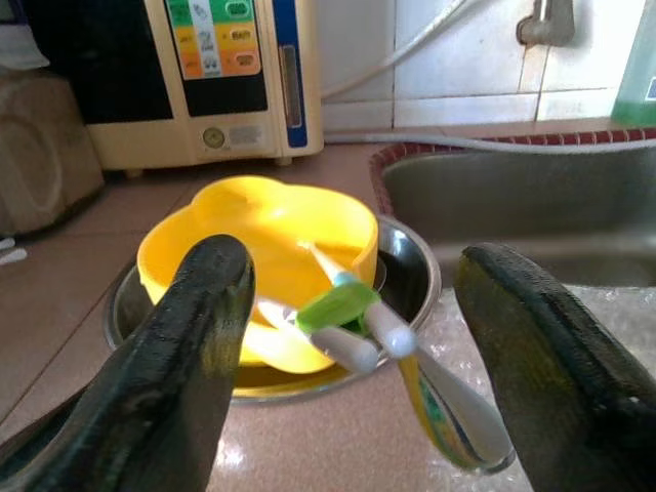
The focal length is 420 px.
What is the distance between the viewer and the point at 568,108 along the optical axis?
54.8 centimetres

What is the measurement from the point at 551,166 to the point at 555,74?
13.8 centimetres

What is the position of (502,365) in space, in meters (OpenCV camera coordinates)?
(0.035, 0.024, 0.083)

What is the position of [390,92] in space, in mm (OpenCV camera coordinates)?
(77, -199, 528)

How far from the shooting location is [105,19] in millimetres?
331

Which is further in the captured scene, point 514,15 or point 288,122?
point 514,15

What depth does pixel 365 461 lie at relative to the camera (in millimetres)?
150

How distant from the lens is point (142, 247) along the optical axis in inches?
7.41

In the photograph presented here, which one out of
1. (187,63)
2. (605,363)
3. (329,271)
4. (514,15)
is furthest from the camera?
(514,15)

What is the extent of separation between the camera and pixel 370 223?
0.198m

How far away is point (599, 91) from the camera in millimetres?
540

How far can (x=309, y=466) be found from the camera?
0.496ft

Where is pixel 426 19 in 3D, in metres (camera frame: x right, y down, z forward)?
(0.116, -0.272, 0.489)

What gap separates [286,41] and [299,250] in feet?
0.673

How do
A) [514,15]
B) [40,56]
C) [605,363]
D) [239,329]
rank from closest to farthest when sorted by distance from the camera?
[605,363], [239,329], [40,56], [514,15]

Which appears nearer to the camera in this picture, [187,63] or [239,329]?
[239,329]

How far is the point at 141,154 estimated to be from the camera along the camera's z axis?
384 mm

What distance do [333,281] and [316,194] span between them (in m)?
0.094

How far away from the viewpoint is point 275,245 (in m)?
0.251

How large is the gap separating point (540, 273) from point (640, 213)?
0.558m

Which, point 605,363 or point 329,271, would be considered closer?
point 605,363

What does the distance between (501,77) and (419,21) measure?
0.130 m

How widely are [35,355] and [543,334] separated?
242mm
